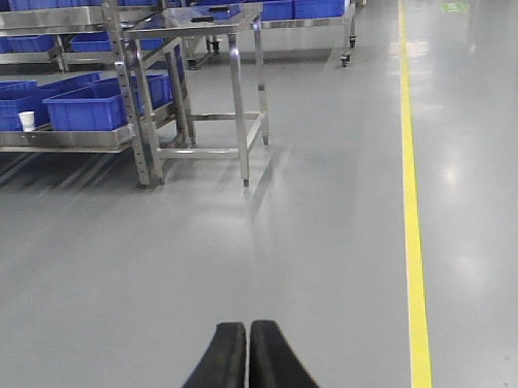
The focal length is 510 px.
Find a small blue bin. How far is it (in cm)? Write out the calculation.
Pixel: (94, 107)
Opposite edges: (52, 121), (121, 102)
Span in the image = √((121 − 52)² + (121 − 102)²) = 72 px
Real span ≈ 35.2 cm
Depth = focal length × real span ÷ span in the image = 510 × 35.2 ÷ 72 = 249.3 cm
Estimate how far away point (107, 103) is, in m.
2.352
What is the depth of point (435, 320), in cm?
162.0
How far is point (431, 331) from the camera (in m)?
1.581
